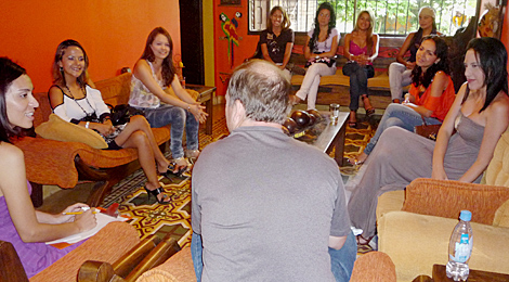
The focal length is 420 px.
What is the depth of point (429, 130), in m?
3.14
